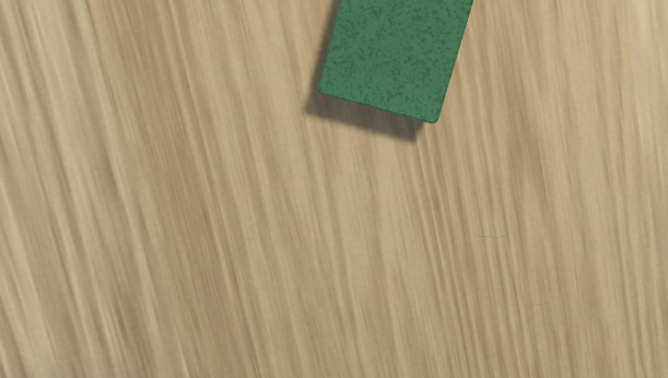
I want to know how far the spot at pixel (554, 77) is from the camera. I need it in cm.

roughly 41.7 centimeters

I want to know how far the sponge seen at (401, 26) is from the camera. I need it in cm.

roughly 37.4 centimeters

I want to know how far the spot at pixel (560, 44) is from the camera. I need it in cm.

roughly 41.3 centimeters

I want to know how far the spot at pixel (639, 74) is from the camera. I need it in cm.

roughly 41.7 centimeters

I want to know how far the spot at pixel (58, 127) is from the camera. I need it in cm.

roughly 42.9 centimeters

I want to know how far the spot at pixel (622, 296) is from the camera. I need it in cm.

roughly 44.2 centimeters

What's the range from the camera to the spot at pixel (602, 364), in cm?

roughly 45.1 centimeters

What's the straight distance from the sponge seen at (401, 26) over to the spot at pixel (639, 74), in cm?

roughly 13.7 centimeters

